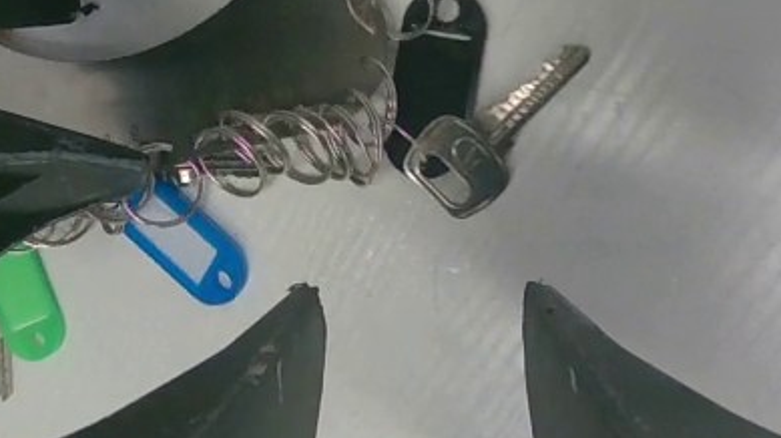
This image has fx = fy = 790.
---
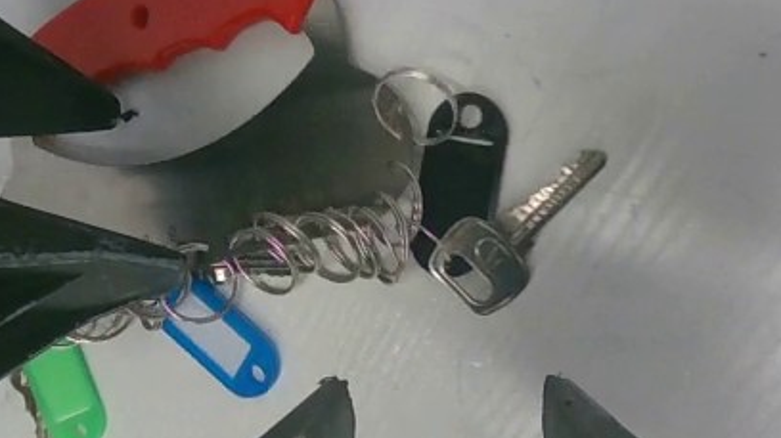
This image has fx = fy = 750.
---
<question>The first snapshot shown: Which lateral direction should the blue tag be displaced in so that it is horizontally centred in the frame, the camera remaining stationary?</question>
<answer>right</answer>
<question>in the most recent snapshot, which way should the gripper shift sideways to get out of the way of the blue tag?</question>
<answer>right</answer>
